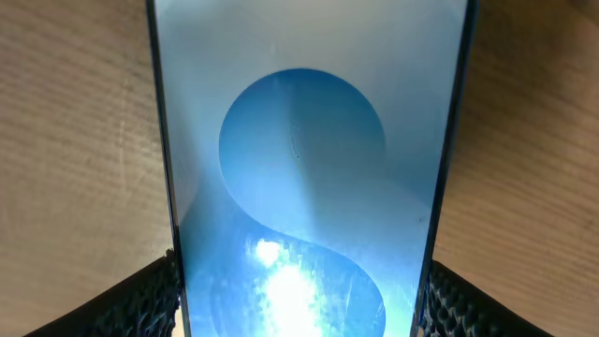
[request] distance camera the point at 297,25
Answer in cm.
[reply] Roughly 8.1 cm
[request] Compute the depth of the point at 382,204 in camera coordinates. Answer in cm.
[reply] Roughly 9.7 cm
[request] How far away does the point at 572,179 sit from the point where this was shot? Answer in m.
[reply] Roughly 0.113 m
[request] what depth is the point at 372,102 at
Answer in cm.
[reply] Roughly 8.7 cm
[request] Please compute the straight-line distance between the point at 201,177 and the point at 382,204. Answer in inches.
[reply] Roughly 2.2 in
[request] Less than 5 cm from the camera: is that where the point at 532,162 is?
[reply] Nope
